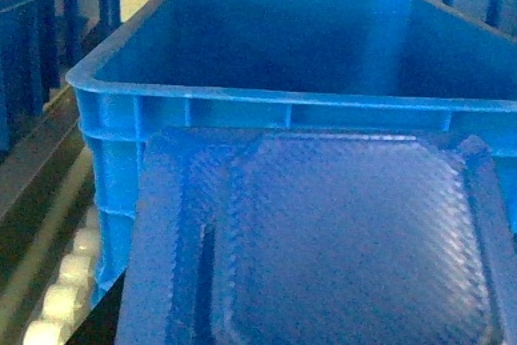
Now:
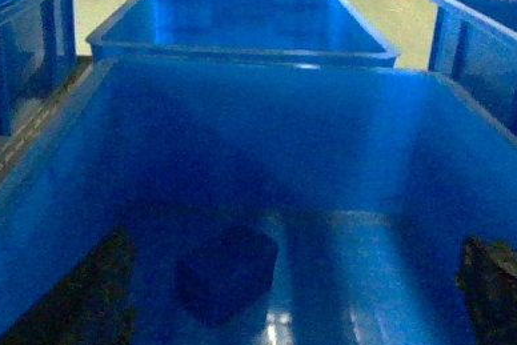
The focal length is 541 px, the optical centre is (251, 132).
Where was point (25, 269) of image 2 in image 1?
[144, 72]
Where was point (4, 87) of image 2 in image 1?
[77, 26]
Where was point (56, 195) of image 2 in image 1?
[154, 43]
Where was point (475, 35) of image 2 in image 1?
out of view
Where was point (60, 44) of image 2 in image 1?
[111, 7]
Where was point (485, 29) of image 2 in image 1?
out of view
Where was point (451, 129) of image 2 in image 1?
[426, 27]
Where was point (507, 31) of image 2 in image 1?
out of view
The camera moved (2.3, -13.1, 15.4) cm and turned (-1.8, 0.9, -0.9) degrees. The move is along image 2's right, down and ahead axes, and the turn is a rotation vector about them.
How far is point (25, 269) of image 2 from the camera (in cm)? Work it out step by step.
In image 1: (144, 72)
Lens distortion: small
With the camera's turn undone = (144, 72) rotated by (1.8, -0.9, 0.9) degrees = (136, 53)
Parallax in y = 53 - 269 = -216 px
Pixels from centre = 53 - 132 = -79 px
Depth = (focal length * move down - pixels from centre * move ahead) / parallax = (541 * (-13.1) - (-79) * 15.4) / (-216) = (-7087.1 - (-1216.6)) / (-216) = -5870.5 / (-216) = 27.2 cm
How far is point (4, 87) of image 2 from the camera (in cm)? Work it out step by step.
In image 1: (77, 26)
Lens distortion: small
With the camera's turn undone = (77, 26) rotated by (1.8, -0.9, 0.9) degrees = (68, 5)
Parallax in y = 5 - 87 = -82 px
Pixels from centre = 5 - 132 = -127 px
Depth = (focal length * move down - pixels from centre * move ahead) / parallax = (541 * (-13.1) - (-127) * 15.4) / (-82) = (-7087.1 - (-1955.8)) / (-82) = -5131.3 / (-82) = 62.6 cm
